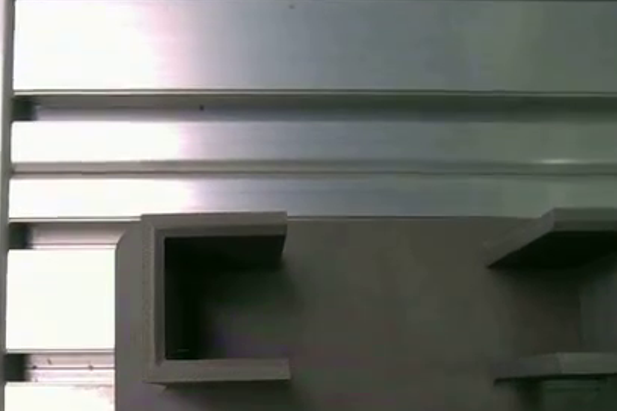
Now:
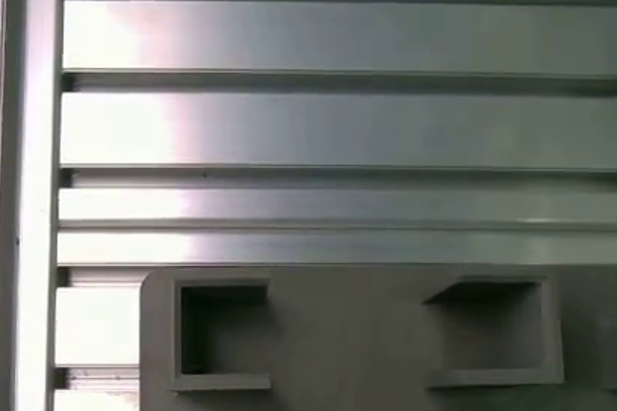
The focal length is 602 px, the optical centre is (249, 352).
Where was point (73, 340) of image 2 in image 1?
[30, 318]
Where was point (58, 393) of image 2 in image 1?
[10, 386]
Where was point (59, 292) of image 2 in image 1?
[12, 255]
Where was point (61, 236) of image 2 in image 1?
[14, 183]
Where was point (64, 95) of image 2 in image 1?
[18, 1]
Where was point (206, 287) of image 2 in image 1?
[198, 238]
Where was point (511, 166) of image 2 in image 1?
[599, 91]
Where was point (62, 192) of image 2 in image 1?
[17, 127]
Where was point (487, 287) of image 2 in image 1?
[587, 240]
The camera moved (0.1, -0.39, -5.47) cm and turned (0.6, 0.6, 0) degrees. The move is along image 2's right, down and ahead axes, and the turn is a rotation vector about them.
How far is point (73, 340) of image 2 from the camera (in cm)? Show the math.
Match in image 1: (30, 318)
Lens distortion: small
Corrected for the turn = (30, 318) rotated by (-0.6, -0.6, 0) degrees = (23, 324)
Parallax in x = 23 - 73 = -50 px
Pixels from centre = 23 - 249 = -226 px
Depth = (focal length × move right - pixels from centre × move ahead) / parallax = (602 × 0.1 - (-226) × (-5.47)) / (-50) = (60.2 - 1236.22) / (-50) = -1176.02 / (-50) = 23.5 cm
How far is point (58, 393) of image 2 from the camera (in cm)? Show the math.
Match in image 1: (10, 386)
Lens distortion: small
Corrected for the turn = (10, 386) rotated by (-0.6, -0.6, 0) degrees = (3, 392)
Parallax in x = 3 - 58 = -55 px
Pixels from centre = 3 - 249 = -246 px
Depth = (focal length × move right - pixels from centre × move ahead) / parallax = (602 × 0.1 - (-246) × (-5.47)) / (-55) = (60.2 - 1345.62) / (-55) = -1285.42 / (-55) = 23.4 cm
